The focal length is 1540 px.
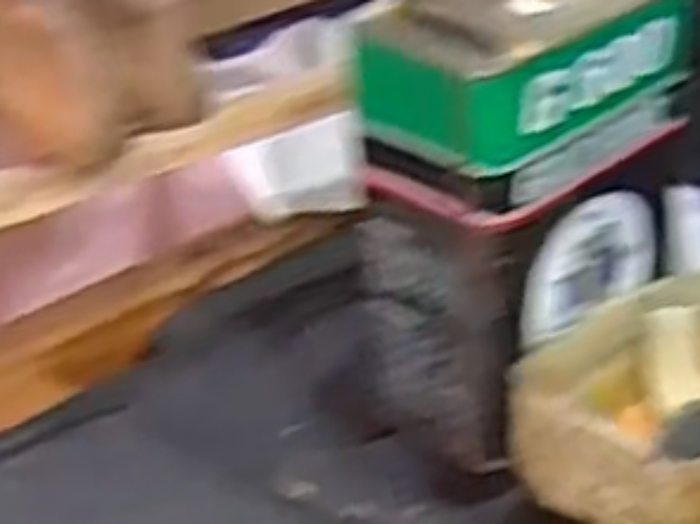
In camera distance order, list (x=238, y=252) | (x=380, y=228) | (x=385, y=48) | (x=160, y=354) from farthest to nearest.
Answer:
1. (x=238, y=252)
2. (x=160, y=354)
3. (x=380, y=228)
4. (x=385, y=48)

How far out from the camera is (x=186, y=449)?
2.906ft

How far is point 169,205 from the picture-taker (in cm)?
134.1

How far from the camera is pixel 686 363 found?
0.868 m

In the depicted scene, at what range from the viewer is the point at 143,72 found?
80.6 cm

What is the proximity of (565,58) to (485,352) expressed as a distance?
0.159 meters

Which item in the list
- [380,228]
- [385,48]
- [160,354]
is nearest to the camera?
[385,48]

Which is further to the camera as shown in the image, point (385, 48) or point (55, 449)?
point (55, 449)

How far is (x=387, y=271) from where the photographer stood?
823 millimetres

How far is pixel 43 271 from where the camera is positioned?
1292 mm

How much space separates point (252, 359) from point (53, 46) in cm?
28.5

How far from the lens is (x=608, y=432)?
2.384 ft

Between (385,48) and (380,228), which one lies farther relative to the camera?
(380,228)

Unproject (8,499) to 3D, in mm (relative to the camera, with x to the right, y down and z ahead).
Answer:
(-179, 125, 824)

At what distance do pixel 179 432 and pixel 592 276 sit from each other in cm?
25.4

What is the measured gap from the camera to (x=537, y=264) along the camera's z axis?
0.789 meters

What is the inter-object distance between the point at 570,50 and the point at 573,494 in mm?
218

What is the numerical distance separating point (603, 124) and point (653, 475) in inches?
7.23

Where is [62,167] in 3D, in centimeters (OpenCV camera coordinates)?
(-14.1, -4.6, 77.9)

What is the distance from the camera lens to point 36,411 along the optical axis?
2.984 ft

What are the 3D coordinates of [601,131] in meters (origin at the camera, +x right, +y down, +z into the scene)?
(0.128, -0.067, 0.782)

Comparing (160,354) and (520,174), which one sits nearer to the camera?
(520,174)

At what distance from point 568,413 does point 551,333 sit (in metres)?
0.062
